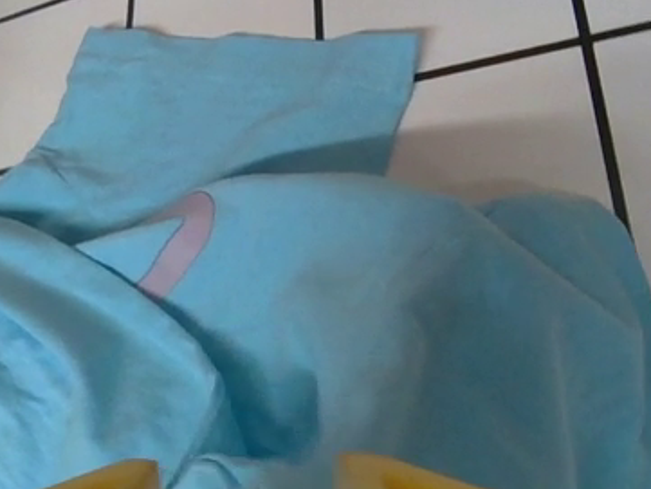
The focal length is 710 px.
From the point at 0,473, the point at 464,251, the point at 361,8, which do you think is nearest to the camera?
the point at 464,251

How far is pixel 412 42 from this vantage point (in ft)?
0.952

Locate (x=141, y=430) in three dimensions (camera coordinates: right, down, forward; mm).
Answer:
(-61, 62, 233)

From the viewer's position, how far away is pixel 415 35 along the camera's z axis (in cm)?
29.2

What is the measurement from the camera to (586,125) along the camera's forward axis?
25.8 centimetres

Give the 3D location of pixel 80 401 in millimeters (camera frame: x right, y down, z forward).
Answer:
(-85, 55, 241)

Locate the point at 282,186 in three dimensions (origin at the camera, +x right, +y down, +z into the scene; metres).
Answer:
(-0.015, -0.019, 0.235)

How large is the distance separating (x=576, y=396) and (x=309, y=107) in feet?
0.507

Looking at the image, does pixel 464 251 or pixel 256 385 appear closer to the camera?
pixel 464 251

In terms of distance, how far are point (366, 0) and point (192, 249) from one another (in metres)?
0.135

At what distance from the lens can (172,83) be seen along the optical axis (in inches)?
12.80

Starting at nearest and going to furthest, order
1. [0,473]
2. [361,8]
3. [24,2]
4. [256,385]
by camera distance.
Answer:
[256,385] < [0,473] < [361,8] < [24,2]

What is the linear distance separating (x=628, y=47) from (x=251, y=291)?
157 millimetres

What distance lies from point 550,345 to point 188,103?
19.5cm

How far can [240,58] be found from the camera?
31.6 cm

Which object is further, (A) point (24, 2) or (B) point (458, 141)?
(A) point (24, 2)

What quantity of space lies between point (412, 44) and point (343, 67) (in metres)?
0.029

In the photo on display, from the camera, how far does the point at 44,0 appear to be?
37.6 centimetres

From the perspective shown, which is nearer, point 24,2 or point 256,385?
point 256,385

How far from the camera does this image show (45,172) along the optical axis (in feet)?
1.070

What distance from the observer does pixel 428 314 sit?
18.8 centimetres

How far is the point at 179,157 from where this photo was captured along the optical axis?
1.019ft

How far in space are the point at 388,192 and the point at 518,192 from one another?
0.067 metres
